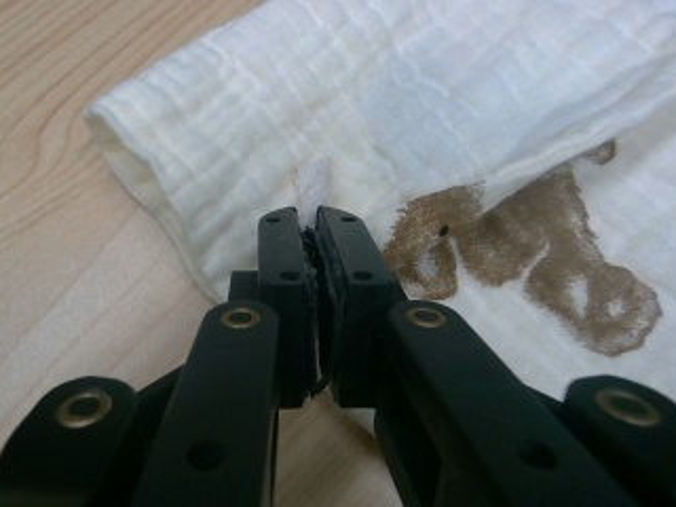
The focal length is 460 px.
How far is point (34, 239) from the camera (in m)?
0.119
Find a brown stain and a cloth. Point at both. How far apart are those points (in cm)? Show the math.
Brown stain: at (527, 239), depth ~ 10.6 cm
Cloth: at (499, 123), depth ~ 11.8 cm
Gap across the image ~ 3.0 cm
Depth gap = 11.8 - 10.6 = 1.2 cm
Total distance = sqrt(gap across the image**2 + depth gap**2) = sqrt(3.0**2 + 1.2**2) = 3.2 cm
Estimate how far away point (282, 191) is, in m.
0.113
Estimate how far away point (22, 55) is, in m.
0.139
